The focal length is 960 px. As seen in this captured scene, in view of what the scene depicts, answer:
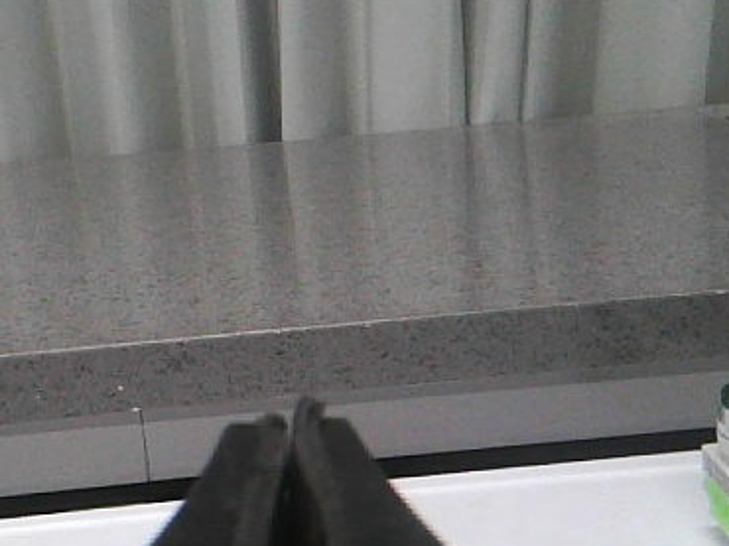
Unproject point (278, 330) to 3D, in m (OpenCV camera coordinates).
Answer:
(-0.046, 0.031, 0.514)

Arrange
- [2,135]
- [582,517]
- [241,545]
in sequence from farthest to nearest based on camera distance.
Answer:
[2,135] → [582,517] → [241,545]

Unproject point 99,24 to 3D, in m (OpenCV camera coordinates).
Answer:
(-0.287, -0.269, 1.028)

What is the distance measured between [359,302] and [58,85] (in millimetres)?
667

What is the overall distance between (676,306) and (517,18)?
0.633 meters

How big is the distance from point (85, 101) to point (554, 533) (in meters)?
0.778

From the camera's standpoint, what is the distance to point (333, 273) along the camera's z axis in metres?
0.606

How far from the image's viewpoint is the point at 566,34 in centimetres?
112.2

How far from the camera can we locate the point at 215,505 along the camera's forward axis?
0.098m

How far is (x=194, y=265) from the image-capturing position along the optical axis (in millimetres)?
640

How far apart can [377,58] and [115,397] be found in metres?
0.666

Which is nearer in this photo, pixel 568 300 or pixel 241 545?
pixel 241 545

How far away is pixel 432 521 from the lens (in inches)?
19.97

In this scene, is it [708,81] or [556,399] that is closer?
[556,399]

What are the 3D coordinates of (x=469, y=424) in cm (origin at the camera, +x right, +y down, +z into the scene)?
(5.9, 8.5, 55.3)

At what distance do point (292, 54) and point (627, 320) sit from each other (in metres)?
0.639

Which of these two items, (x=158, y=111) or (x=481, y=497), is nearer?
(x=481, y=497)

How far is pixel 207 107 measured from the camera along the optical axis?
1.092 m

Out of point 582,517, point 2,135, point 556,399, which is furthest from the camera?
point 2,135

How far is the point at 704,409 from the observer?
0.565m

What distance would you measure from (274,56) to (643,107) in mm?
444

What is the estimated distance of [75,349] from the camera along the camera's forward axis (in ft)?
1.648

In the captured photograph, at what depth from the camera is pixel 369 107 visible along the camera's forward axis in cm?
110.9
